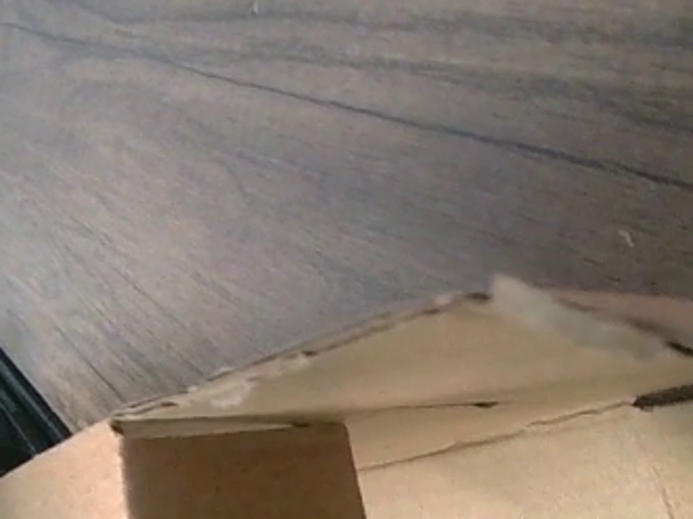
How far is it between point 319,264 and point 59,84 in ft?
0.671

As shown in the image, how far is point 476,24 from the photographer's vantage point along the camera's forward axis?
16.5cm

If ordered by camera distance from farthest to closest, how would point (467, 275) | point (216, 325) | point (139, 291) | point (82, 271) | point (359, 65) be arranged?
point (82, 271), point (139, 291), point (216, 325), point (359, 65), point (467, 275)

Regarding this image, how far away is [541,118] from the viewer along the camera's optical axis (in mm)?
155

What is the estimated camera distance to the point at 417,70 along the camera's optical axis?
18.0 cm

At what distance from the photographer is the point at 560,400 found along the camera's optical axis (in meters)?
0.133

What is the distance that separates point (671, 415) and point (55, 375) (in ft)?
1.123

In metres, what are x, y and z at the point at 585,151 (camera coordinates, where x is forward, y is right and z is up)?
(0.147, 0.043, 0.019)

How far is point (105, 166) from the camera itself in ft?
1.074

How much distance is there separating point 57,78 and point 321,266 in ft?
0.686

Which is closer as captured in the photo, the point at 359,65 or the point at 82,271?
the point at 359,65

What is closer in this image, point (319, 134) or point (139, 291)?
point (319, 134)

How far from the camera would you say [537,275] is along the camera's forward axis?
6.21 inches

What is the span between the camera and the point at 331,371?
0.291ft

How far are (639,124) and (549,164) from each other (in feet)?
0.065

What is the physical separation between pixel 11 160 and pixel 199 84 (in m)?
0.217

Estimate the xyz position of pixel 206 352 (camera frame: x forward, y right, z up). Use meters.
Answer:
(0.271, -0.047, -0.031)

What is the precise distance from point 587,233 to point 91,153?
24.5 centimetres

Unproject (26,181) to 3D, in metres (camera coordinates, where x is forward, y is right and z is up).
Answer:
(0.414, -0.163, 0.040)

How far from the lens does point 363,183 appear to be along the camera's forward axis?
19.8 cm

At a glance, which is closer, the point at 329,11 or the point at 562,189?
the point at 562,189

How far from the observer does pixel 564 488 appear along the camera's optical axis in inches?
5.73

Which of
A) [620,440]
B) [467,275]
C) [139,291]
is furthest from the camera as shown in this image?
[139,291]
